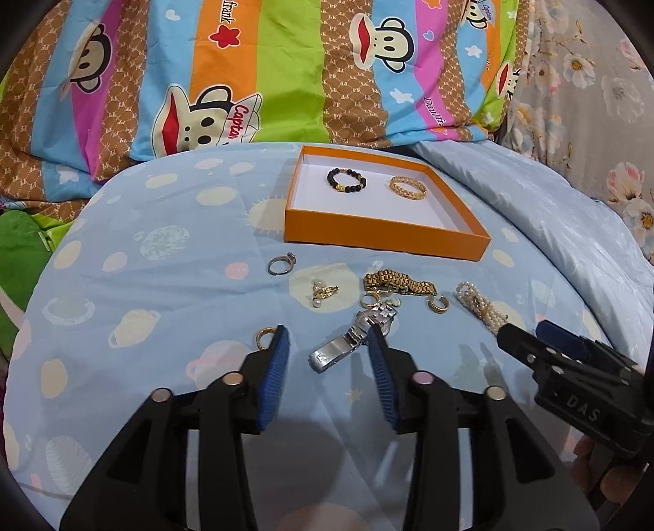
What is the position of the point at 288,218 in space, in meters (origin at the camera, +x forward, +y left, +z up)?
(0.201, 0.031, 0.038)

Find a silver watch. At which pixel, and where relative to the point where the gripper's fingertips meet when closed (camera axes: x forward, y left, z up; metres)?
(353, 339), offset (0.015, -0.016, -0.010)

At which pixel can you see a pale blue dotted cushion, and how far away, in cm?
(164, 261), 18.1 cm

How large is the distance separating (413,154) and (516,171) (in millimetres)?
326

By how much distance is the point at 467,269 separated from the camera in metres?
0.223

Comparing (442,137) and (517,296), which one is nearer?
(517,296)

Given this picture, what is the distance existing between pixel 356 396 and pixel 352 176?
0.299 meters

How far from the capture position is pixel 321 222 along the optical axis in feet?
0.670

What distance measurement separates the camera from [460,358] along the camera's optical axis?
0.150 metres

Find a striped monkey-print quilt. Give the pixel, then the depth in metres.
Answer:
[285, 70], 0.389 metres

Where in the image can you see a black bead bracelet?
[346,180]

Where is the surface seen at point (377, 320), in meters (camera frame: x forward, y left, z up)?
(0.161, -0.034, -0.037)

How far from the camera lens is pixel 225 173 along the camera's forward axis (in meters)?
0.311

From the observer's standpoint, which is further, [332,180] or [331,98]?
[331,98]

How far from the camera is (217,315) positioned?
0.154 meters

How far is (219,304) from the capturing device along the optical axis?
6.32 inches

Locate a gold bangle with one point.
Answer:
[406,188]

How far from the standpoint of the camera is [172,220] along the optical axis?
8.74 inches

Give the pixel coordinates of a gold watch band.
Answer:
(398, 282)

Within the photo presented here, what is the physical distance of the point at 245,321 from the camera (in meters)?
0.154

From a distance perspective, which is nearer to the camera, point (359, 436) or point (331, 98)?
point (359, 436)

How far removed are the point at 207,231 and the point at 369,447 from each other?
0.216 m

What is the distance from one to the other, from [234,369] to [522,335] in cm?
17.8
